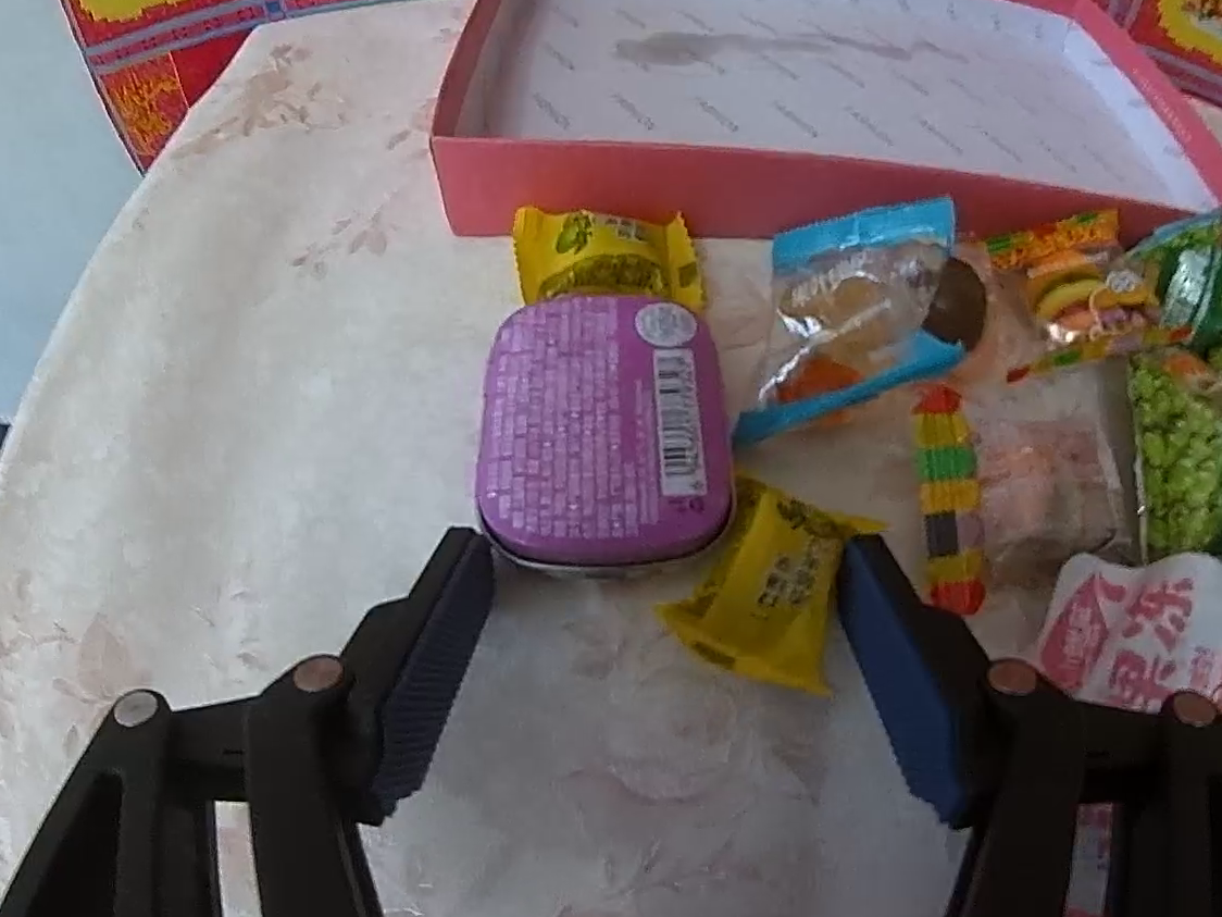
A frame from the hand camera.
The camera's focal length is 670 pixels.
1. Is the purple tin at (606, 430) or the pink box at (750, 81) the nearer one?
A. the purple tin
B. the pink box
A.
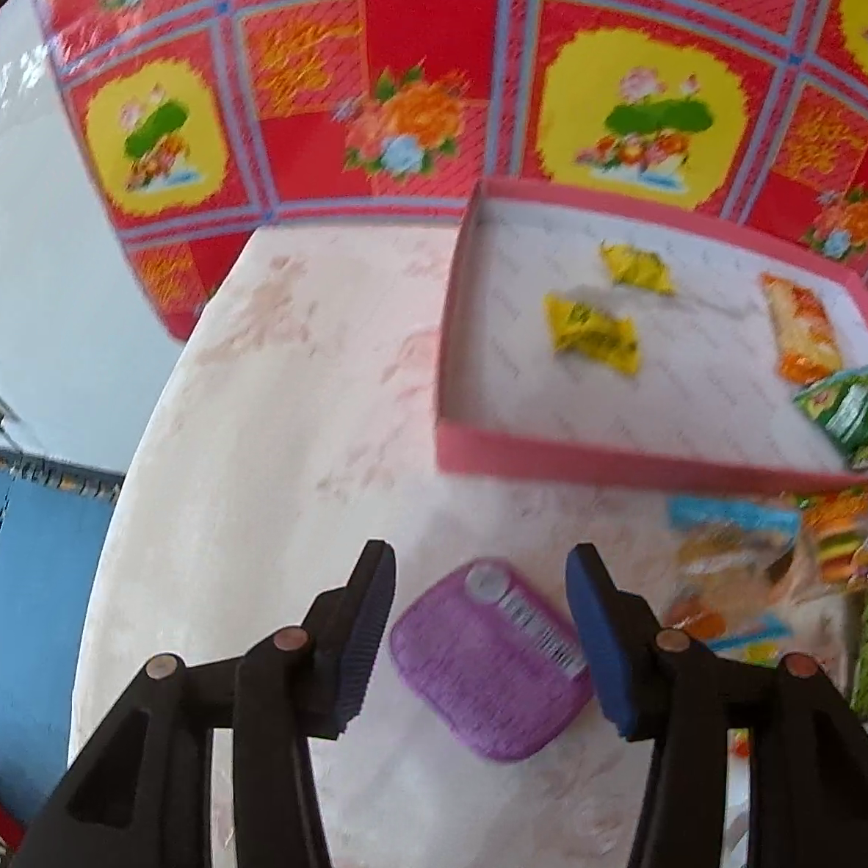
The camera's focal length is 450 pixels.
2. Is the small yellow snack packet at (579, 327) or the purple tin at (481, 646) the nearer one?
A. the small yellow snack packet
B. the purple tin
B.
